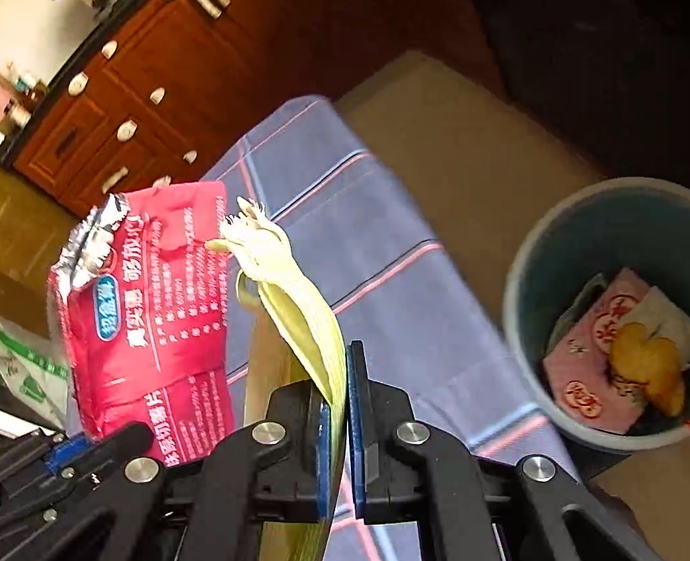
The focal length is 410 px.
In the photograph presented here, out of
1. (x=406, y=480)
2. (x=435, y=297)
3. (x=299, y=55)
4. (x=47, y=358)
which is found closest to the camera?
(x=406, y=480)

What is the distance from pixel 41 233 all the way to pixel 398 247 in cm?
130.4

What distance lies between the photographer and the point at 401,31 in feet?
3.821

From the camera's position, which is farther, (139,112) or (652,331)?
(139,112)

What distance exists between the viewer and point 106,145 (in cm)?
108.8

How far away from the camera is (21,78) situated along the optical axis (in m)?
1.118

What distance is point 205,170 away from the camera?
1.299 m

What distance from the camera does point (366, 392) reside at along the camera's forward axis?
9.5 cm

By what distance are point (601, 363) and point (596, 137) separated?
499 millimetres

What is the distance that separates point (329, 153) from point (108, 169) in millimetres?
1056

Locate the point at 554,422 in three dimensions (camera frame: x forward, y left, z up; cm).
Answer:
(26.1, -15.6, -10.7)

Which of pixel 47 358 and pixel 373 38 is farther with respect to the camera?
pixel 373 38

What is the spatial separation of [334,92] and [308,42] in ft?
0.681

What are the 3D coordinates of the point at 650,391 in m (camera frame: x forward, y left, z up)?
(0.291, -0.284, -0.109)

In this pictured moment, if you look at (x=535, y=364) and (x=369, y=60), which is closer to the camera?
(x=535, y=364)

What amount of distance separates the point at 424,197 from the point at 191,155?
787mm

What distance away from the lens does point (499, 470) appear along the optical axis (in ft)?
0.239

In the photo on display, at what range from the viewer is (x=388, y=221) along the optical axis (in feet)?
1.184

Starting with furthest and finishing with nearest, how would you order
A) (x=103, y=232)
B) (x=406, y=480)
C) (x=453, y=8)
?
1. (x=453, y=8)
2. (x=103, y=232)
3. (x=406, y=480)

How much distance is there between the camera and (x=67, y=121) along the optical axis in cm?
97.4

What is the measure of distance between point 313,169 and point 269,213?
0.071 meters

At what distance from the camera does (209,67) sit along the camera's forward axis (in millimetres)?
1050

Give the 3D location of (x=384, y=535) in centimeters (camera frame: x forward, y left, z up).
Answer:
(23.2, -2.7, -17.0)
